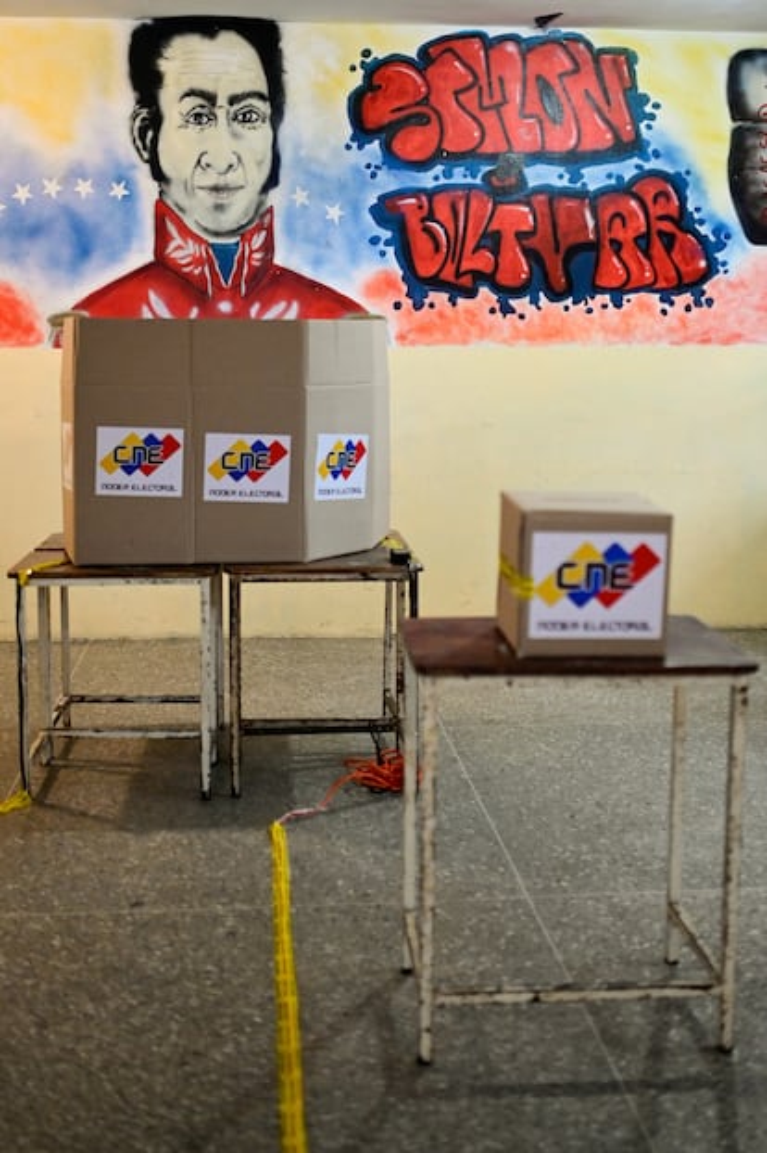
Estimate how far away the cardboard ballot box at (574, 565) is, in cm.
224.4
